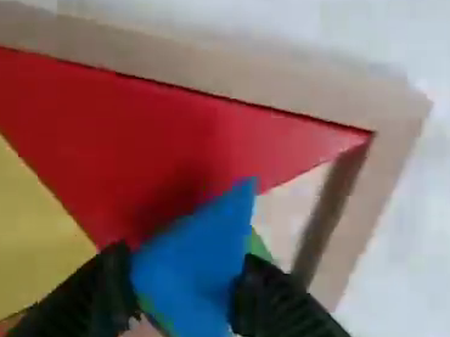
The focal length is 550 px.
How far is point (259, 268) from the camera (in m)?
0.12
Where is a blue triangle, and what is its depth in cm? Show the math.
Location: (186, 269)
Opposite edges: (134, 255), (235, 276)
Size in pixels = sqrt((235 - 134)^2 + (276 - 255)^2) = 103 px
Real size: about 2.2 cm
Depth = focal length * real size / size in pixels = 550 * 2.2 / 103 = 11.7 cm
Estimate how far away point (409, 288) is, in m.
0.15
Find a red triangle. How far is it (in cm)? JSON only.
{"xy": [133, 152], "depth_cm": 11.8}
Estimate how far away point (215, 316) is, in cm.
11.8
